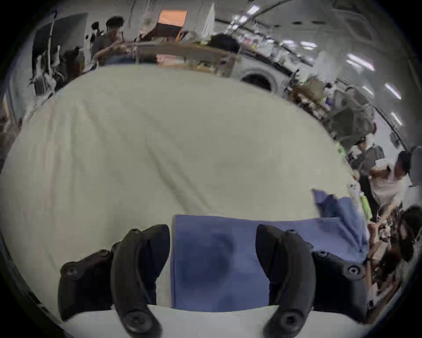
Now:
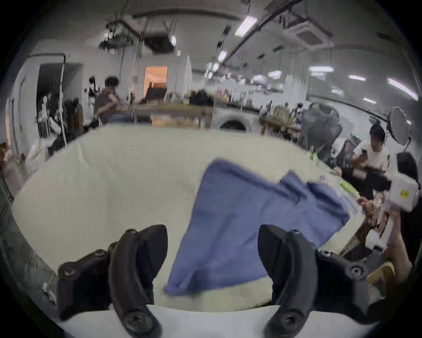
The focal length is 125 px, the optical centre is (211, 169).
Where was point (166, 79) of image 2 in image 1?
[184, 23]
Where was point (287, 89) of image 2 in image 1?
[318, 64]
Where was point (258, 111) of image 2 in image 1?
[289, 73]
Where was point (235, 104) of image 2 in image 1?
[264, 56]
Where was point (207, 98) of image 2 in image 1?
[231, 41]
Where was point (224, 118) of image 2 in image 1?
[247, 70]
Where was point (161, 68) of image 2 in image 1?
[179, 12]
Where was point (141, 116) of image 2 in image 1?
[145, 55]
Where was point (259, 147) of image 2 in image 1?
[290, 116]
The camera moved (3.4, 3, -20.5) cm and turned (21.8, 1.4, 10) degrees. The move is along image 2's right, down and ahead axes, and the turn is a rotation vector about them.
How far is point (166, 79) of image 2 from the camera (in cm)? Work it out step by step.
In image 1: (184, 23)
Lens distortion: too large to triangulate
Depth by eye ≈ 461.9 cm
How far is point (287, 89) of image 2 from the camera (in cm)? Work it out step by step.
In image 1: (318, 64)
Lens distortion: too large to triangulate
Depth by eye ≈ 497.7 cm
